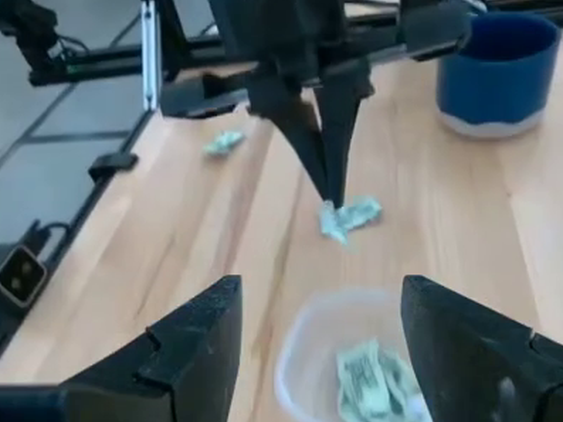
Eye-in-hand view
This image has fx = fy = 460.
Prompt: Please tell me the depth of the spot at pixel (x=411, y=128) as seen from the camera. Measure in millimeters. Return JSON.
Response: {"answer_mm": 491}

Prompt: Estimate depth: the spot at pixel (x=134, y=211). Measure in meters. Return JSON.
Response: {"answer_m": 0.487}

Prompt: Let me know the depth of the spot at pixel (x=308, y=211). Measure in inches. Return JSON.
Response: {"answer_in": 17.0}

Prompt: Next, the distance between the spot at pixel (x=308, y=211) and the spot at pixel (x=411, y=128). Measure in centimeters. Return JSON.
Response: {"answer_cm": 15.6}

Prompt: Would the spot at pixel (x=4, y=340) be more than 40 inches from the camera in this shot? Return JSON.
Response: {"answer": false}

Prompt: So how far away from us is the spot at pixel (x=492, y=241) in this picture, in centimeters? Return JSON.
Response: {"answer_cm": 36.4}

